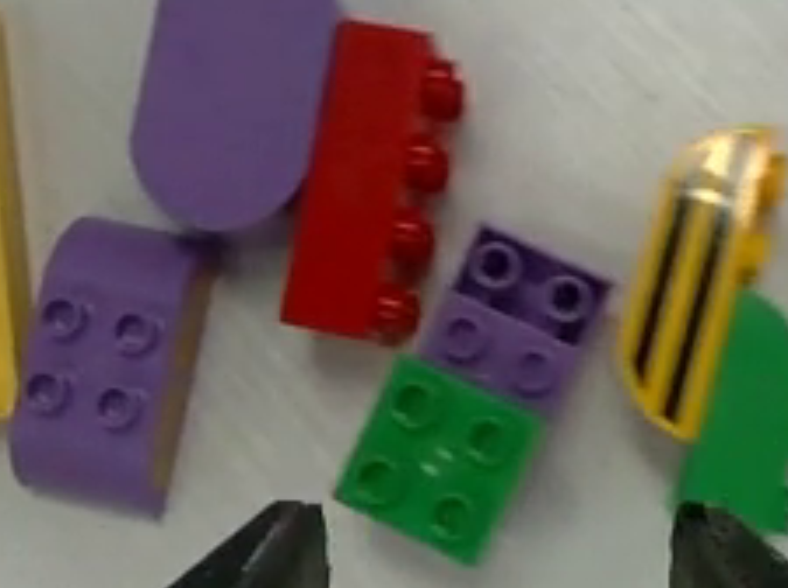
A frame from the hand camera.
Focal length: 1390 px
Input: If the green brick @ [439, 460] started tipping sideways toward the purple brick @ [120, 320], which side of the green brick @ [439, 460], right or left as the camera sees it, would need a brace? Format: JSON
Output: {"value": "left"}
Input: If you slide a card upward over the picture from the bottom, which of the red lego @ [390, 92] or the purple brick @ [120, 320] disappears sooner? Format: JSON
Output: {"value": "the purple brick"}
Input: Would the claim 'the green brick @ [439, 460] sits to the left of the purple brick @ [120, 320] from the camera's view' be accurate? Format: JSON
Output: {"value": "no"}
